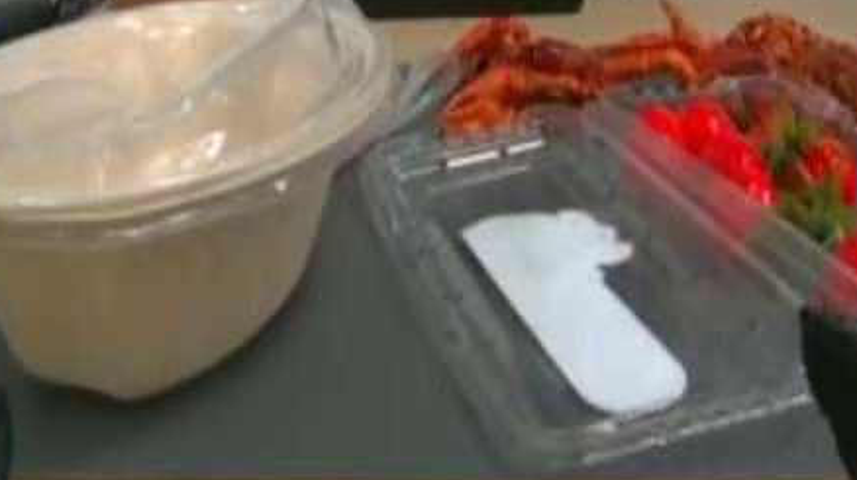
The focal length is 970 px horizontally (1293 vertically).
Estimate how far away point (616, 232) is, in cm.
36.9
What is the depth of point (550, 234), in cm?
37.3
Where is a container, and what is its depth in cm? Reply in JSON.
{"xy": [134, 204], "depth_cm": 23.3}
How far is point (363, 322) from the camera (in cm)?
33.4
